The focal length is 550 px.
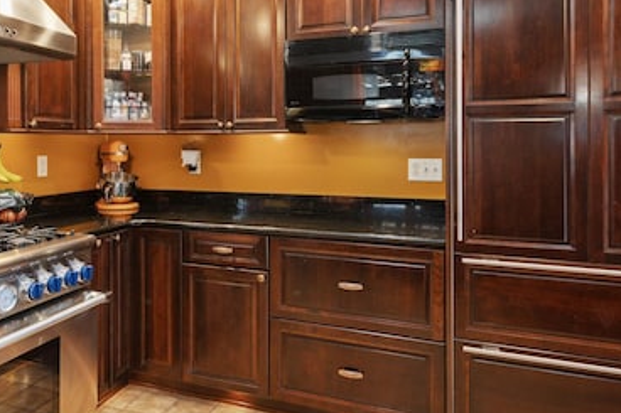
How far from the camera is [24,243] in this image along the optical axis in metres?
1.96

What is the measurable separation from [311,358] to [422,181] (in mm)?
1061

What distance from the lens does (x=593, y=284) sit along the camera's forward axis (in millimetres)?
2215

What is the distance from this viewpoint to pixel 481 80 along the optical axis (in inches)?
88.4

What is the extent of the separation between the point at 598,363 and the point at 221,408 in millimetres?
1616

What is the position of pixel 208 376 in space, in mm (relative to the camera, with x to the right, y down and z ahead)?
(-515, 839, 2754)

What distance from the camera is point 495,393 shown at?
92.2 inches

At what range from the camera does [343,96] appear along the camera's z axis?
264 cm

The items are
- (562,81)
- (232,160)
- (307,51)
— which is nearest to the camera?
(562,81)

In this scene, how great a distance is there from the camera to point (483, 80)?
224cm

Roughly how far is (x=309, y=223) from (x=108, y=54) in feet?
4.47

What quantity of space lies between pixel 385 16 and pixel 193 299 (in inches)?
65.0

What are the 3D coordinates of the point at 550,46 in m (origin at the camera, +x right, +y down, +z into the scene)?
(0.89, -0.61, 2.17)

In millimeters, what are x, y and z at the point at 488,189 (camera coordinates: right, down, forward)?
(684, -73, 2288)

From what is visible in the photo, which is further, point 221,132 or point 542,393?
point 221,132

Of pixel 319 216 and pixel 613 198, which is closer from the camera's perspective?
pixel 613 198

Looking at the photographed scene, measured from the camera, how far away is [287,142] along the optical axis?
317 cm

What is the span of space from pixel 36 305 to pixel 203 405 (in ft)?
3.67

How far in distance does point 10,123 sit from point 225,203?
1337mm

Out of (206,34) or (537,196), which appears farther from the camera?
(206,34)

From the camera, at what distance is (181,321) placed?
2.76 metres

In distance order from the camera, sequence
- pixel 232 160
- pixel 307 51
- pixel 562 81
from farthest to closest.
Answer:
1. pixel 232 160
2. pixel 307 51
3. pixel 562 81

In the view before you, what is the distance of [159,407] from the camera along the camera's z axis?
106 inches
